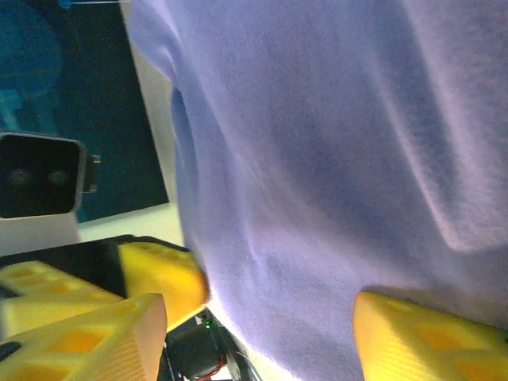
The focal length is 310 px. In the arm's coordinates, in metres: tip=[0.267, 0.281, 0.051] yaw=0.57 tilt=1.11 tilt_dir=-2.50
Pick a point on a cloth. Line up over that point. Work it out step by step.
Cloth: at (341, 125)
Going straight down, the gripper lands at: (330, 279)
Gap right in the picture ≈ -0.011 m, ignoring height (the point only appears right of the landing spot because of the viewpoint)
Gap up in the picture ≈ 0.049 m
Picture right, in the arm's axes = (cos(yaw), sin(yaw)) = (cos(0.57), sin(0.57)) = (0.842, 0.540)
Picture up, in the arm's axes = (-sin(yaw), cos(yaw)) = (-0.540, 0.842)
Move = gap right × picture right + gap up × picture up = -0.011 × (0.842, 0.540) + 0.049 × (-0.540, 0.842) = (-0.036, 0.035) m
Goal = tip + move = (0.267, 0.281) + (-0.036, 0.035) = (0.231, 0.316) m
Length of the move = √((-0.036)² + 0.035²) = 0.050 m
Lined up already (within 0.02 m)? 0.050 ≥ 0.02, so no
